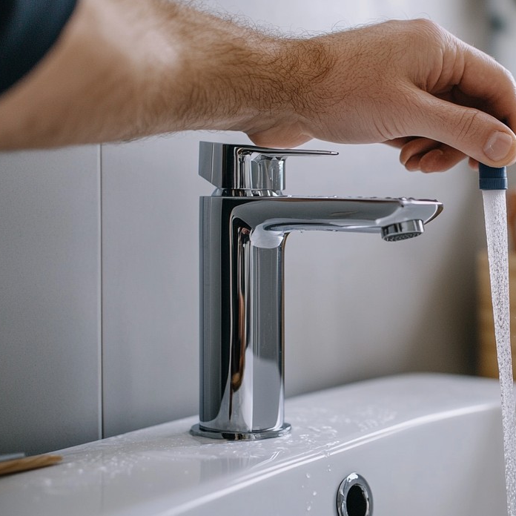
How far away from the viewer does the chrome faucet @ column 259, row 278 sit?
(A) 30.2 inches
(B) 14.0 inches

A

